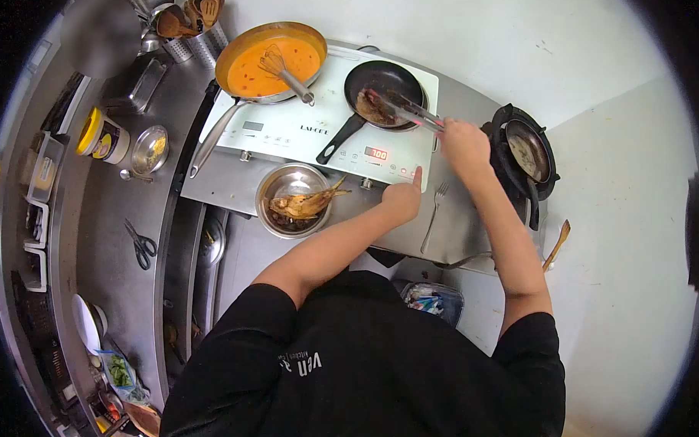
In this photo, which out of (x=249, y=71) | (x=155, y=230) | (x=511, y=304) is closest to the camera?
(x=511, y=304)

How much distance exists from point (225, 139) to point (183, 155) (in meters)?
0.23

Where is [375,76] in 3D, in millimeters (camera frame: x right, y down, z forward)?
(69, -377, 539)

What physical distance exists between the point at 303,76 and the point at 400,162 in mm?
325

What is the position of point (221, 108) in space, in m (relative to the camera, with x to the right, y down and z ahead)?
(-0.329, -0.290, 0.497)

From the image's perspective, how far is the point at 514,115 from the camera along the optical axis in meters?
0.51

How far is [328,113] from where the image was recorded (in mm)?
534

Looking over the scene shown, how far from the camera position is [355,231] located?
369mm

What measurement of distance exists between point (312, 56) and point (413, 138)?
34.5 centimetres

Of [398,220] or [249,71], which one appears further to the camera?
[249,71]

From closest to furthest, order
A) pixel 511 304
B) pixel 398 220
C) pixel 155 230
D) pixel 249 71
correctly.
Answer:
pixel 511 304
pixel 398 220
pixel 249 71
pixel 155 230

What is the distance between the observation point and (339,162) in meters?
0.52

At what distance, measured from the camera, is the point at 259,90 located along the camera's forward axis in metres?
0.49

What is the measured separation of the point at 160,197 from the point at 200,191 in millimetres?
188

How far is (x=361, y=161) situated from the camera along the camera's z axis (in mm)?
533

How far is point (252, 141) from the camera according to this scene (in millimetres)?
511

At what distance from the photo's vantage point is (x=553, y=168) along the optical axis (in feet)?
1.66

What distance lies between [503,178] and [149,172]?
1088mm

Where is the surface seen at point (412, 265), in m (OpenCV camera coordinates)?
(0.396, 0.289, 1.414)

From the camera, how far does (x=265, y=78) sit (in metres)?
0.49

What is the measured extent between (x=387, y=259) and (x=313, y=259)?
60.3cm

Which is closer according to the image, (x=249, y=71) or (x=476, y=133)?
(x=476, y=133)
